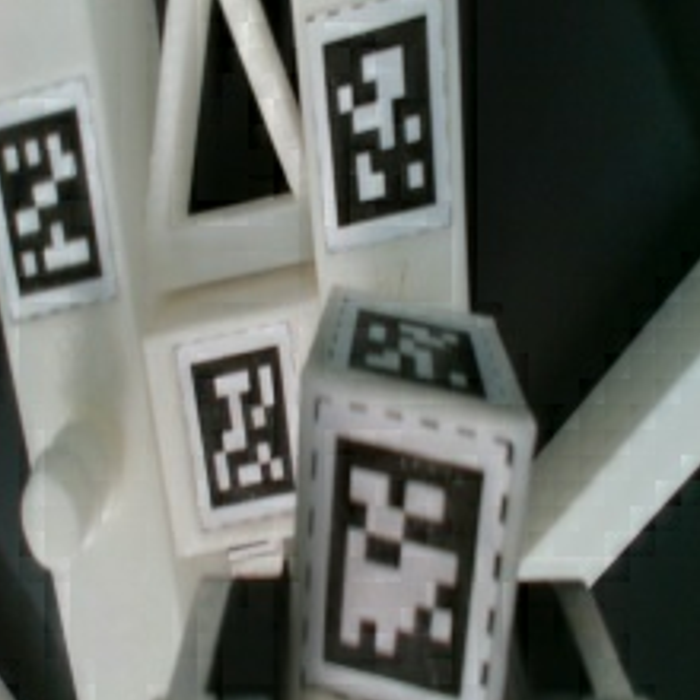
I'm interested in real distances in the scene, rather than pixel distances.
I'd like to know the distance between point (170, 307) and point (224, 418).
Roughly 1.9 cm
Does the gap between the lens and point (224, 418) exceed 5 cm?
Yes
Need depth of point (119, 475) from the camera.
Roughly 11.7 cm
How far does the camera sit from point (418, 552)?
Roughly 6.8 cm
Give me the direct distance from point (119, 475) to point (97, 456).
Roughly 0.7 cm
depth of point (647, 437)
Roughly 13.3 cm
